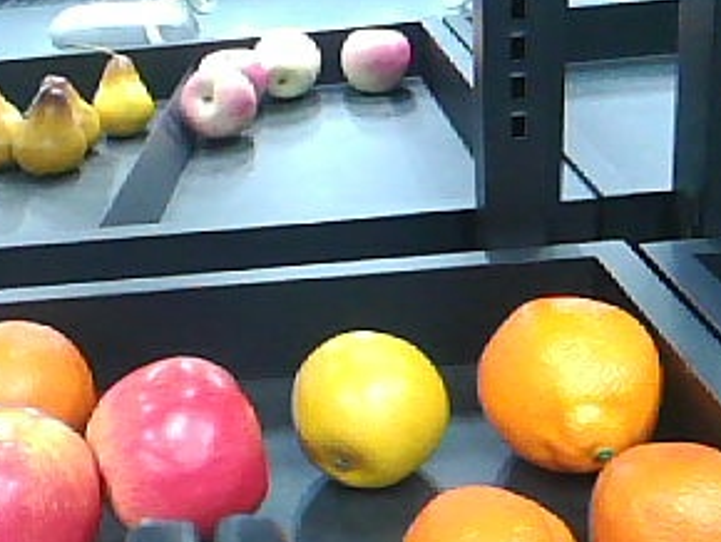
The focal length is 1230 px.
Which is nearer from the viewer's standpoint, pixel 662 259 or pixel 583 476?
pixel 583 476

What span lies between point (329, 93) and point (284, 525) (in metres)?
0.981

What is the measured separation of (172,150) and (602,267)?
0.616 m

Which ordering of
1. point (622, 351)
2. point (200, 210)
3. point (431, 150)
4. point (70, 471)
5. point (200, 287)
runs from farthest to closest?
point (431, 150) > point (200, 210) > point (200, 287) > point (622, 351) > point (70, 471)

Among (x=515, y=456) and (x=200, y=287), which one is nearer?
(x=515, y=456)

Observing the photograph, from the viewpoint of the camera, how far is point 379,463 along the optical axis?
2.133 ft

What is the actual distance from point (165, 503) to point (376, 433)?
121mm

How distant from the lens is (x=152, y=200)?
116.2 cm

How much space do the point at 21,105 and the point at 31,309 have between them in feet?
2.686

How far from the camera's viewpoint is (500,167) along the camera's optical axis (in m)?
0.823

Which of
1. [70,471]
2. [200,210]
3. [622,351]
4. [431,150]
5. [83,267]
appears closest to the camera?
[70,471]

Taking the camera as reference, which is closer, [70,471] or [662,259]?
[70,471]

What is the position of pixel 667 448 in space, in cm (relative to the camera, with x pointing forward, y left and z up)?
(57.1, -13.5, -8.0)

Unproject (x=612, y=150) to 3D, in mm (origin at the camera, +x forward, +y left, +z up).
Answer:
(1220, -237, 114)

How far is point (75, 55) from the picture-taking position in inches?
58.71

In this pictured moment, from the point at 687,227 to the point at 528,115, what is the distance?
0.144m

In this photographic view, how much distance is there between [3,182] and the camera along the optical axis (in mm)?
1272

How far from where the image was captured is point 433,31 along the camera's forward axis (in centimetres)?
150.0

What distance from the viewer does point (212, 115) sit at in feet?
4.361

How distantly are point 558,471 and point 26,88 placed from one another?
104.8 centimetres

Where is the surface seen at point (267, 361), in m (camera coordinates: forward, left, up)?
(0.815, 0.061, -0.061)

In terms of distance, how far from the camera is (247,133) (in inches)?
55.30

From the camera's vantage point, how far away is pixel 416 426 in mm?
652
